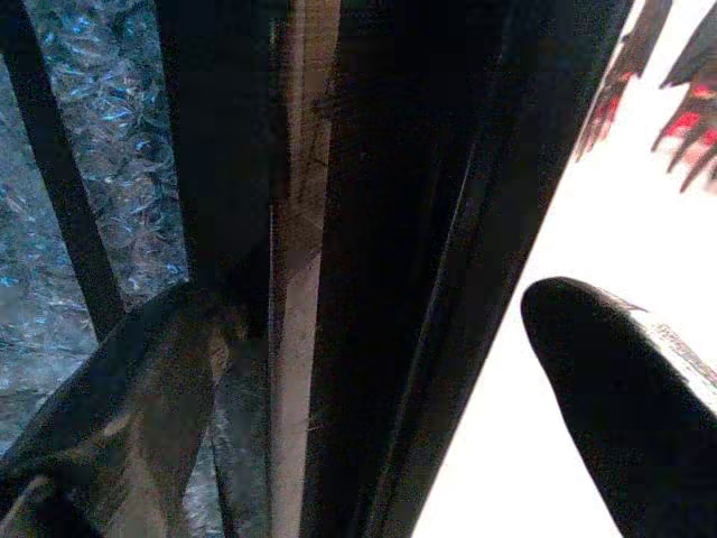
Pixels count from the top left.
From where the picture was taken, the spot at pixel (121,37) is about 7.8 cm away.
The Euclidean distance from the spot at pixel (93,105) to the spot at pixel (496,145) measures 7.8 cm.
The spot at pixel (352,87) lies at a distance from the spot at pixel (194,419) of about 6.3 cm.
